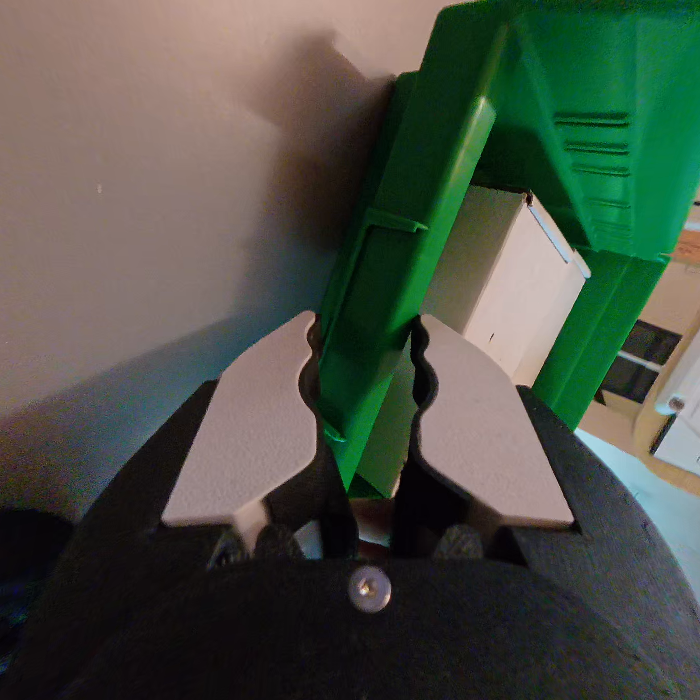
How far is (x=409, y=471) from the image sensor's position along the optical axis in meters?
0.078

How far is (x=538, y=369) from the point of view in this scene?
0.290 metres

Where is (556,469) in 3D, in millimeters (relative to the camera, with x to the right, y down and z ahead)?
(42, 24, 70)

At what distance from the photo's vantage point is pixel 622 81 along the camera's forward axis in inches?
3.92

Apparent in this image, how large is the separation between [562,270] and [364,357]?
6.34 inches

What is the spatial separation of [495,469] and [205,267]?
0.336ft

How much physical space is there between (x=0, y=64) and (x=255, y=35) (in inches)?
2.30

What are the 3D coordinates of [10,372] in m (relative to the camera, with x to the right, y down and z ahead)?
(-0.084, 0.005, 0.095)

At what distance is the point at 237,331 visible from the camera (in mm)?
138

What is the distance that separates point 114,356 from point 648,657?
0.431ft

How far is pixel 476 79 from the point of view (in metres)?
0.097

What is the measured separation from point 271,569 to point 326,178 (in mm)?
127

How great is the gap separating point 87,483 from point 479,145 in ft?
0.540

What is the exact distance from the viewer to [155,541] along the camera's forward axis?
0.202 feet

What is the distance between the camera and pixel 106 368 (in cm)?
11.1

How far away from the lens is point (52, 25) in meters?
0.074

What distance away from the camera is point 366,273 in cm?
12.4

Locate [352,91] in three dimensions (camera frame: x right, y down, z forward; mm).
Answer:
(2, -93, 126)
